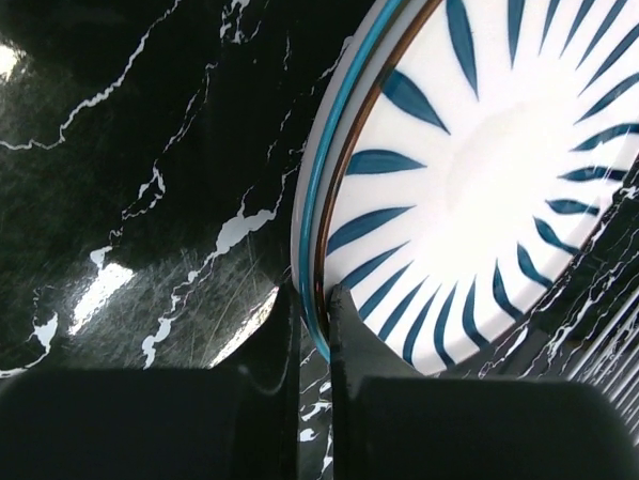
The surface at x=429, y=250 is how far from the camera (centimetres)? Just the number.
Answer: 18.6
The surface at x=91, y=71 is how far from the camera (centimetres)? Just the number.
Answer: 13.1
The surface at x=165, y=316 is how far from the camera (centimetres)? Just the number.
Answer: 17.3
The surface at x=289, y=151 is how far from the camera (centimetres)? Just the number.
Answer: 17.0
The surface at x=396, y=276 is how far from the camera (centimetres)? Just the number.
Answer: 18.0
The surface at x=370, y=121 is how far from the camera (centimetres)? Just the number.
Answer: 13.7
